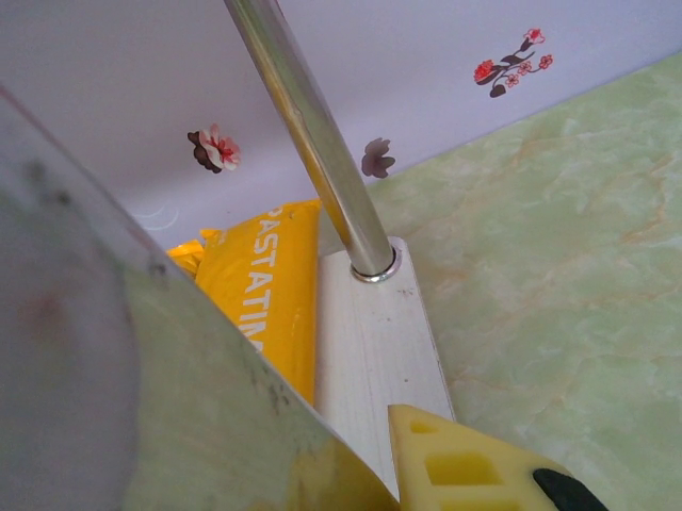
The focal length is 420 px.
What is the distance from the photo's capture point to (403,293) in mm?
233

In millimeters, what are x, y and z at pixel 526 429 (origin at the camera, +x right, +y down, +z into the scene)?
(99, 94, 222)

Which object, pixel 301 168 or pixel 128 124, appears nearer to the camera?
pixel 128 124

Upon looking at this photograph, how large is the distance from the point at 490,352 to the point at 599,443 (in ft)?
0.233

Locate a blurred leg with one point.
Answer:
(97,351)

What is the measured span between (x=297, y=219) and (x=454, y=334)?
0.421 ft

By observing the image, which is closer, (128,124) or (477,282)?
(477,282)

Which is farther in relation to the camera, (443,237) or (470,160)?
(470,160)

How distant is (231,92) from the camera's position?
1.067 feet

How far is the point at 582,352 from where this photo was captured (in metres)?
0.238

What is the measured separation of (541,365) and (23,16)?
393 mm

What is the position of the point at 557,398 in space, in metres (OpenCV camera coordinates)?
(0.118, 0.079, 0.227)

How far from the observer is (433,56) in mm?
337

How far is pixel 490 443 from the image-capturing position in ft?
0.223

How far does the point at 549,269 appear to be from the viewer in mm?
279

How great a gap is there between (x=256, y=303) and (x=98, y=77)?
0.716 feet

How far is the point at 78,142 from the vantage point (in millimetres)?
329

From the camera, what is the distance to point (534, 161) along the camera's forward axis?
34.8cm
